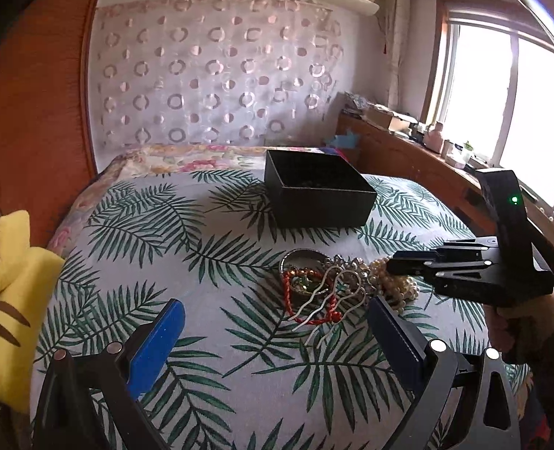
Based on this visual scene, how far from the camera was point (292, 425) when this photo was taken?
0.354ft

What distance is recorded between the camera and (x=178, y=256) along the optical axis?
221 millimetres

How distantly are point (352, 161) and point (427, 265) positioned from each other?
1925 mm

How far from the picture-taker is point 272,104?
6.245ft

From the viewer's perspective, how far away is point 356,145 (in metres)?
1.873

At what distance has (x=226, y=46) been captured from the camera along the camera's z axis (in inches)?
57.27

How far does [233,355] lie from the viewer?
0.148 m

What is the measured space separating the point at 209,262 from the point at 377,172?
5.963 ft

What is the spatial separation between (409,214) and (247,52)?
1966 mm

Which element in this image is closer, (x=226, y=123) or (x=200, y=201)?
(x=200, y=201)

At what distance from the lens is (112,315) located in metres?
0.150

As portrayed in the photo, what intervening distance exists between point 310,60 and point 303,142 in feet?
2.840

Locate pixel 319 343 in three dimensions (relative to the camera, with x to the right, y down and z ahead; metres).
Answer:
(0.035, 0.096, 0.164)

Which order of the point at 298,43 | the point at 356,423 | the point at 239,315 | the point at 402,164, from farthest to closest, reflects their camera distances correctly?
the point at 298,43 > the point at 402,164 > the point at 239,315 > the point at 356,423

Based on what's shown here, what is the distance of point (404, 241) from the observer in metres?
0.288

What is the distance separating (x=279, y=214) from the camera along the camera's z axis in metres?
0.268

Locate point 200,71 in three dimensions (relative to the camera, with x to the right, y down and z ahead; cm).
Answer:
(-65.4, -132.9, 153.1)

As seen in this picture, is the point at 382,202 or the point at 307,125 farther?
the point at 307,125

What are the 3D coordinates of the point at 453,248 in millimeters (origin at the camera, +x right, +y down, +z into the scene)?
(190, 22, 188)

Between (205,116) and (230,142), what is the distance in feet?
1.196

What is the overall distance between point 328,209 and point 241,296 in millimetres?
148

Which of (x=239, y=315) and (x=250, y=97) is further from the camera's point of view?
(x=250, y=97)

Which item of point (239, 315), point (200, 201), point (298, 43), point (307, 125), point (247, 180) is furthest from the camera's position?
point (307, 125)
